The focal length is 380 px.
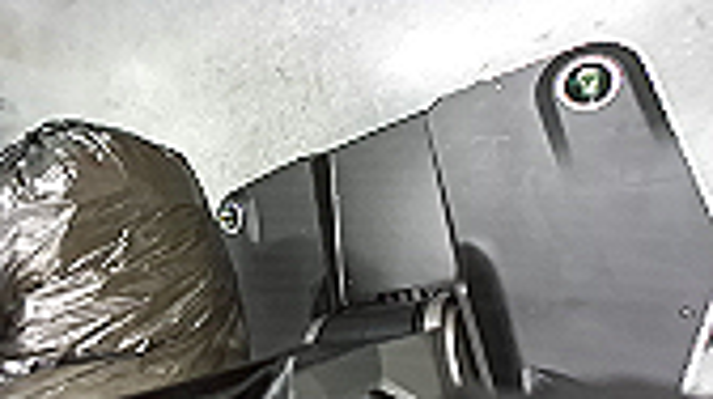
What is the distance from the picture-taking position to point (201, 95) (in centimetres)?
110.6

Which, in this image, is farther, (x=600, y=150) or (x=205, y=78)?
(x=205, y=78)

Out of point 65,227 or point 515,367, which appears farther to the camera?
point 515,367

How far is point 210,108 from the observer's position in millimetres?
1086

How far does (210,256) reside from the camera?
372 millimetres

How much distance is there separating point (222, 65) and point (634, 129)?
990 millimetres

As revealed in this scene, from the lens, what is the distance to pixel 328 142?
0.88 metres

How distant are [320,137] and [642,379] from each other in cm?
71.9

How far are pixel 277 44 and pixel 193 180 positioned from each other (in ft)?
2.25

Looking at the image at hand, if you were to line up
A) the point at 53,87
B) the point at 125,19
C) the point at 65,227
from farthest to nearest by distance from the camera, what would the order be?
1. the point at 53,87
2. the point at 125,19
3. the point at 65,227

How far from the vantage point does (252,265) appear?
2.052 feet

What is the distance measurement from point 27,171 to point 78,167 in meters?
0.04

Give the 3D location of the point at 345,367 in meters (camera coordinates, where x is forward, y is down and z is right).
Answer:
(0.271, 0.119, -0.007)

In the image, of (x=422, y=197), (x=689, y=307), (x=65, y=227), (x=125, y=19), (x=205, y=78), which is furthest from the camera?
(x=125, y=19)

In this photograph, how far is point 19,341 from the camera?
30.0 cm

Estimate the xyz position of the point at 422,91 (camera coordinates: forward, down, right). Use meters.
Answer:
(0.778, -0.220, 0.135)

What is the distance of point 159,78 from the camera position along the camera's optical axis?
47.44 inches

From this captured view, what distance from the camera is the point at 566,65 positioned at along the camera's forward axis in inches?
15.83

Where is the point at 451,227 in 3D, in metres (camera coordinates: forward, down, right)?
(0.457, 0.033, 0.115)

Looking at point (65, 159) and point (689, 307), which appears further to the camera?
point (689, 307)

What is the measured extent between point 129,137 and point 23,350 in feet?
0.62

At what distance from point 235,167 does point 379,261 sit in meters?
0.64

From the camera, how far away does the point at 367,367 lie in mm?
286
